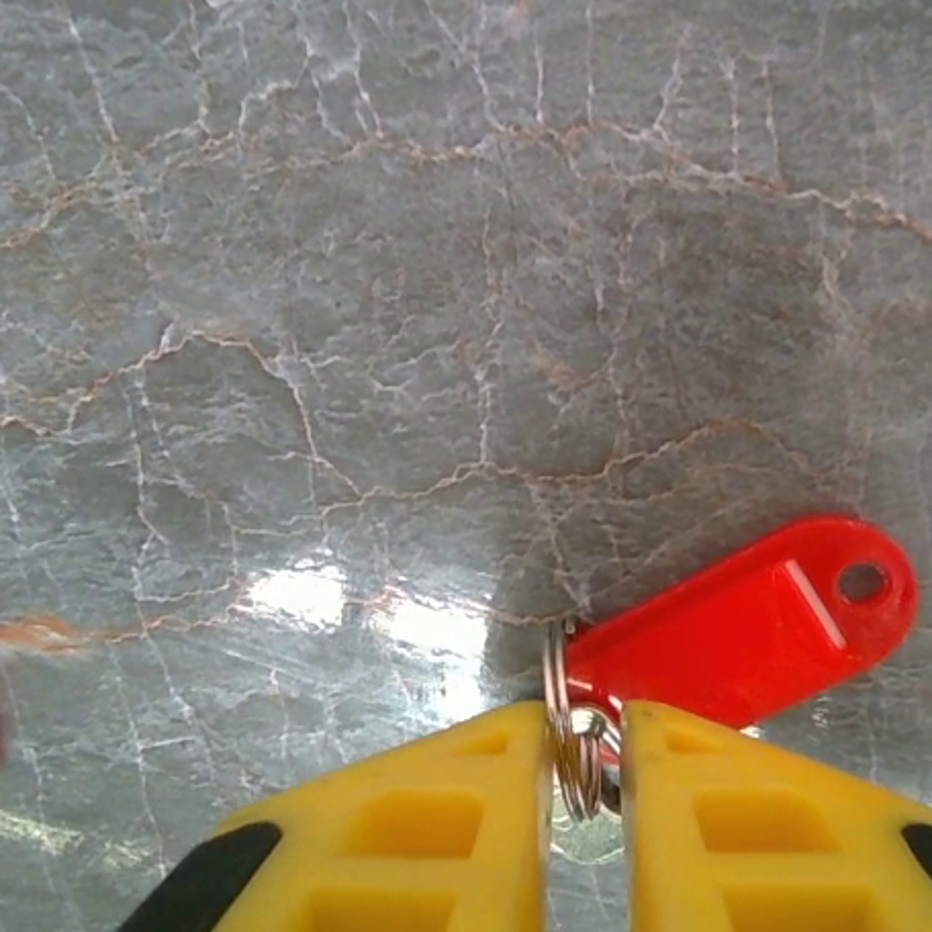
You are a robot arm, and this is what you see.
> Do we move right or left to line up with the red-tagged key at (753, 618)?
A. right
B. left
A
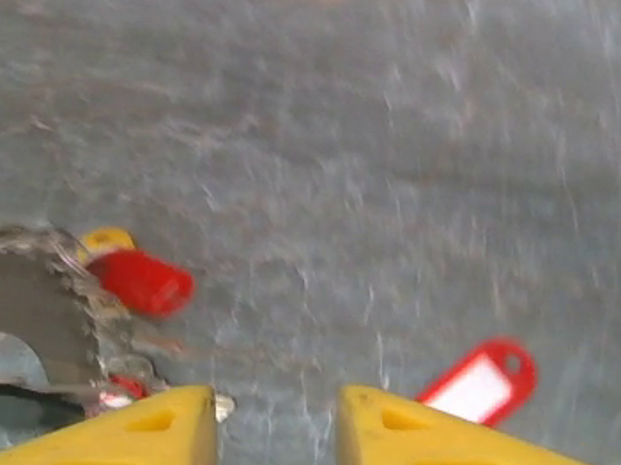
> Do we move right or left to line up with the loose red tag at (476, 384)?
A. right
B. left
A
